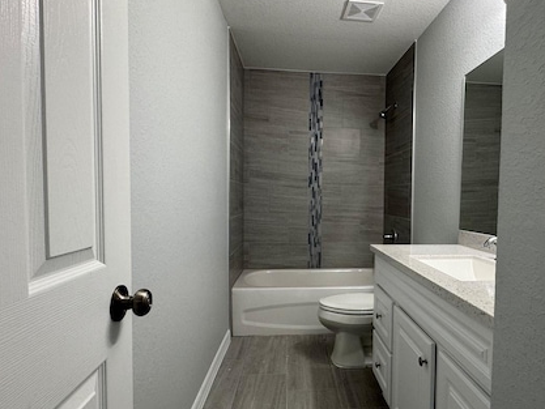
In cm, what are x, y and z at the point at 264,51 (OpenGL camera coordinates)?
(-4, 129, -320)

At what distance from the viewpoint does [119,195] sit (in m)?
0.76

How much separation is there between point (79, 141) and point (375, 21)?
241 centimetres

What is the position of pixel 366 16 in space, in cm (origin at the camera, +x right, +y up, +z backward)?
(64, 125, -240)

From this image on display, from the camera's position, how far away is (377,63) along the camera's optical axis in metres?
3.27

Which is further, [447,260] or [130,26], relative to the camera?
[447,260]

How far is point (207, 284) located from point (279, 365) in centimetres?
79

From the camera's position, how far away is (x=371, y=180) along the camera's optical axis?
3650 millimetres

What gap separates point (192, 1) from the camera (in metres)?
1.82

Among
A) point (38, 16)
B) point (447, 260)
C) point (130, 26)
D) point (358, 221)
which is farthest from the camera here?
point (358, 221)

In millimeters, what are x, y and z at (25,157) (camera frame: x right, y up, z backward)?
(-289, 55, -493)

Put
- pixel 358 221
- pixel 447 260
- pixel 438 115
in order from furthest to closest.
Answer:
pixel 358 221 → pixel 438 115 → pixel 447 260

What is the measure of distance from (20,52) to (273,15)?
2.35 metres

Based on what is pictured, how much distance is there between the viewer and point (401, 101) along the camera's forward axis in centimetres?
306

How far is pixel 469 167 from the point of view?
1921 millimetres

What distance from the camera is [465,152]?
1954 millimetres

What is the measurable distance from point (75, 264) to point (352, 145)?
3.30m

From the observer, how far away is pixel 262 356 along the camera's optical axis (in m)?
2.61

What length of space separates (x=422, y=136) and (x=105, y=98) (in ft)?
7.77

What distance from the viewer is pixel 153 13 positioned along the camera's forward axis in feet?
4.33

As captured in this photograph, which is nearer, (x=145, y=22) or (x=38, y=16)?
(x=38, y=16)

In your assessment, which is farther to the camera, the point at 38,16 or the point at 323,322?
the point at 323,322

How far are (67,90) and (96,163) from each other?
13 cm
